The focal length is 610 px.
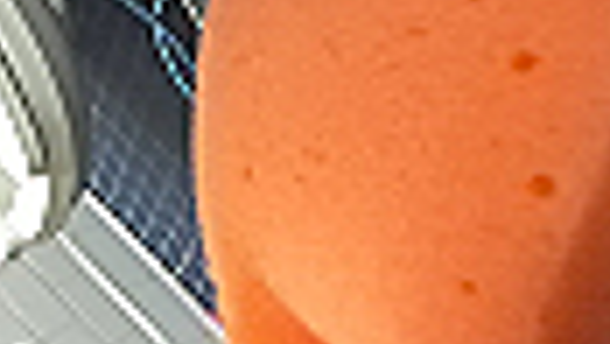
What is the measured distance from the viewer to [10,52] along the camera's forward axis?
2.046 ft

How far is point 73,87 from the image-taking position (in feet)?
2.156

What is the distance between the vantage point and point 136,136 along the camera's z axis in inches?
44.64

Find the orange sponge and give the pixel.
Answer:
(494, 129)

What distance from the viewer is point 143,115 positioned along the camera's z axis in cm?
110.1

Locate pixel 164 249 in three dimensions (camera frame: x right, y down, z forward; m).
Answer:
(-0.273, 0.150, 1.218)

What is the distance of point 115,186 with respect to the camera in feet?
4.043

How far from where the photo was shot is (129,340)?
1213 mm

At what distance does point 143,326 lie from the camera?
4.035 feet

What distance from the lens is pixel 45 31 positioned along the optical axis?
643 mm

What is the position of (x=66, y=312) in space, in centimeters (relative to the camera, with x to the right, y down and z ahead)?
(-46.1, 27.1, 121.5)
